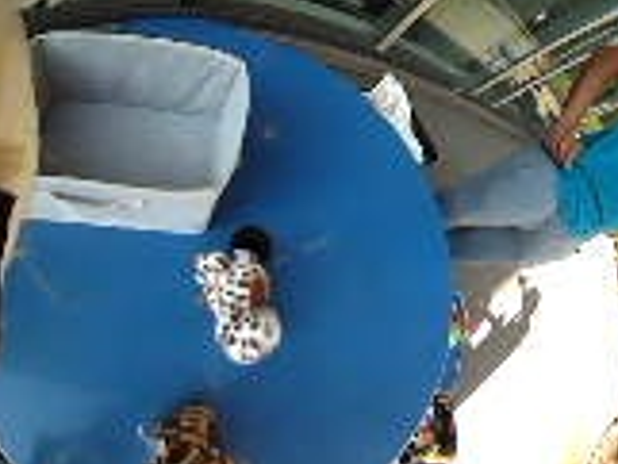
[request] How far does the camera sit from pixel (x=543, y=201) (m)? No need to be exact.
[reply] It's 0.68 m away.
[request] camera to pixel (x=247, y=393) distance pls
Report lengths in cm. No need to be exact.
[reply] I'd say 40 cm.
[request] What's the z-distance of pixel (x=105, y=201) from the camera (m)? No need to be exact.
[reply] That's 0.31 m.
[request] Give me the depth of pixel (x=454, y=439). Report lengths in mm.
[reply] Somewhere near 1055 mm.
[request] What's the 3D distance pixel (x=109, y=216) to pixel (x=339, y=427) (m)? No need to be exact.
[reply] My estimate is 0.51 m.
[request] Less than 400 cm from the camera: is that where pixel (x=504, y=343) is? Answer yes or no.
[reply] Yes
